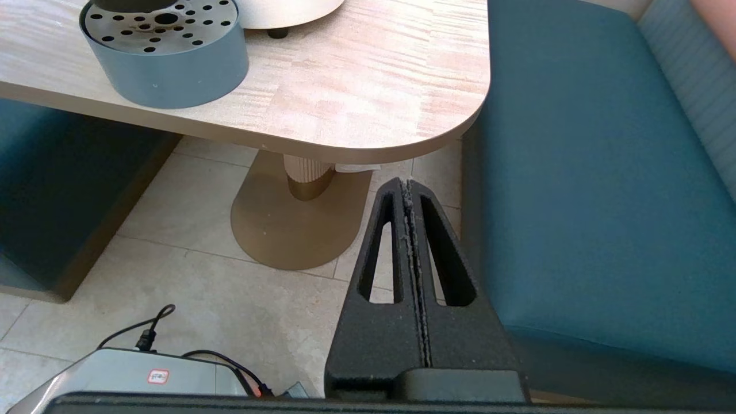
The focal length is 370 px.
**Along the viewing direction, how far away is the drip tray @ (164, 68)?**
28.0 centimeters.

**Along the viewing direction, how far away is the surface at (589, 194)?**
70.3 centimeters.

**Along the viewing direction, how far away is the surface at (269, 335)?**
90.9 centimeters.

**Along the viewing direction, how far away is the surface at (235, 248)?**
103.5 centimeters.

